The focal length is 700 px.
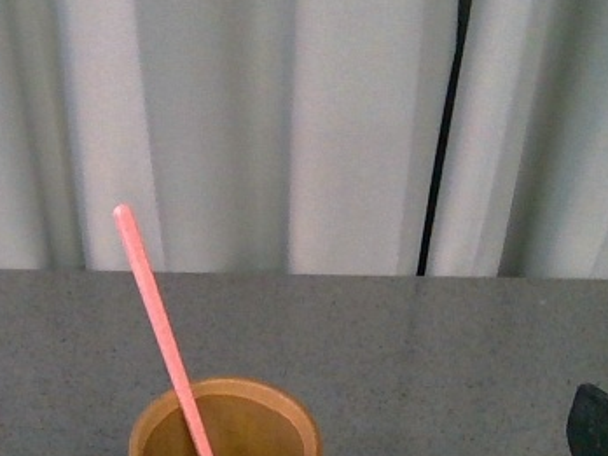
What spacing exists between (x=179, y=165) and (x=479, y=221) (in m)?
0.27

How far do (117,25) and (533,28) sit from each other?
0.32 meters

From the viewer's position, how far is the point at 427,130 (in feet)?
1.97

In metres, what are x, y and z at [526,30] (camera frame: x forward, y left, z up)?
(0.551, -0.165, 0.148)

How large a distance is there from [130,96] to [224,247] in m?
0.17

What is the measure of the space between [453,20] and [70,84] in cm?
31.1

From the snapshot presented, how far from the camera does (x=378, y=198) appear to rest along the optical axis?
0.62 meters

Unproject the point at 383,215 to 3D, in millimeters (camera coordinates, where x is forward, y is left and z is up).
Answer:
(631, -68, 10)

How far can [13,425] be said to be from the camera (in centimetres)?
46.0

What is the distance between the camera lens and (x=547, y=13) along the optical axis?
55.6cm

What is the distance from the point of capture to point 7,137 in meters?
0.57

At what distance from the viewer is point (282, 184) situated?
636mm

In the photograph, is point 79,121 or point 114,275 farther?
point 114,275

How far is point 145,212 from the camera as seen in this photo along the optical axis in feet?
2.01

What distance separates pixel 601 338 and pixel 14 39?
0.54m

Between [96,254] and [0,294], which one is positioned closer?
[0,294]

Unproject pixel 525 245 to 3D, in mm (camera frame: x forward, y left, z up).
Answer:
(698, -209, -17)

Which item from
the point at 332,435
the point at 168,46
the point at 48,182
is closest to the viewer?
the point at 332,435

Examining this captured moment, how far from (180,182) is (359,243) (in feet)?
0.56

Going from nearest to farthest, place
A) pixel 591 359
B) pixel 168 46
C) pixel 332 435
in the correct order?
pixel 332 435
pixel 168 46
pixel 591 359

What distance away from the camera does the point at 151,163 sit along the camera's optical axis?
1.920ft

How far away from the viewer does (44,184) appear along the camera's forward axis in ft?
2.04

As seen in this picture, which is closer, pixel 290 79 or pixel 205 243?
pixel 290 79
